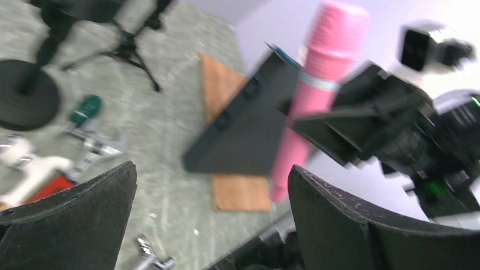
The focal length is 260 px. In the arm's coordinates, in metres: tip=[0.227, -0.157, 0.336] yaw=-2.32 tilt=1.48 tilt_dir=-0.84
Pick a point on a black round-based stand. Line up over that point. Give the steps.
Black round-based stand: at (19, 111)
Spot straight below the gripper: (39, 238)
Error right in the picture ≈ -0.083 m
Error up in the picture ≈ 0.152 m
Picture right, in the arm's axes = (cos(yaw), sin(yaw)) = (cos(-2.32), sin(-2.32)) = (-0.681, -0.732)
Picture up, in the arm's axes = (-sin(yaw), cos(yaw)) = (0.732, -0.681)
Move = error right × picture right + error up × picture up = -0.083 × (-0.681, -0.732) + 0.152 × (0.732, -0.681) = (0.168, -0.043) m
Target = tip + move = (0.227, -0.157) + (0.168, -0.043) = (0.395, -0.200) m
Length of the move = √(0.168² + (-0.043)²) = 0.173 m
Lined up already (within 0.02 m)? 0.173 ≥ 0.02, so no
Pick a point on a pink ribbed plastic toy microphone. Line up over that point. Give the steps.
Pink ribbed plastic toy microphone: at (336, 37)
Spot straight below the gripper: (39, 238)
Error right in the picture ≈ 0.069 m
Error up in the picture ≈ 0.119 m
Picture right, in the arm's axes = (cos(yaw), sin(yaw)) = (cos(-2.32), sin(-2.32)) = (-0.681, -0.732)
Picture up, in the arm's axes = (-sin(yaw), cos(yaw)) = (0.732, -0.681)
Move = error right × picture right + error up × picture up = 0.069 × (-0.681, -0.732) + 0.119 × (0.732, -0.681) = (0.040, -0.132) m
Target = tip + move = (0.227, -0.157) + (0.040, -0.132) = (0.267, -0.289) m
Length of the move = √(0.040² + (-0.132)²) = 0.138 m
Lined up already (within 0.02 m)? 0.138 ≥ 0.02, so no
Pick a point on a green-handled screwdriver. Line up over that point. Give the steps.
Green-handled screwdriver: at (86, 111)
Spot straight below the gripper: (39, 238)
Error right in the picture ≈ -0.004 m
Error up in the picture ≈ 0.191 m
Picture right, in the arm's axes = (cos(yaw), sin(yaw)) = (cos(-2.32), sin(-2.32)) = (-0.681, -0.732)
Picture up, in the arm's axes = (-sin(yaw), cos(yaw)) = (0.732, -0.681)
Move = error right × picture right + error up × picture up = -0.004 × (-0.681, -0.732) + 0.191 × (0.732, -0.681) = (0.143, -0.127) m
Target = tip + move = (0.227, -0.157) + (0.143, -0.127) = (0.370, -0.284) m
Length of the move = √(0.143² + (-0.127)²) = 0.191 m
Lined up already (within 0.02 m)? 0.191 ≥ 0.02, so no
